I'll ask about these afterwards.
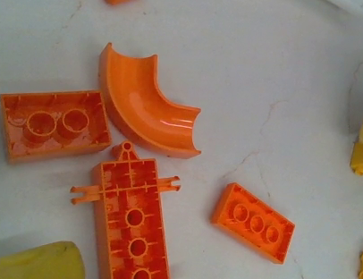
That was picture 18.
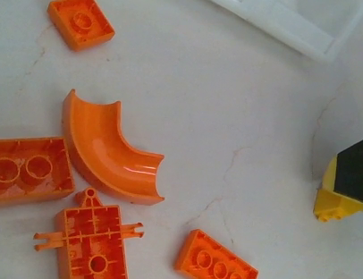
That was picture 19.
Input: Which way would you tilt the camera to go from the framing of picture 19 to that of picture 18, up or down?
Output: down
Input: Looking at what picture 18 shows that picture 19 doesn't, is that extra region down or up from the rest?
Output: down
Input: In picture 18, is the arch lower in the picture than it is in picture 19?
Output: no
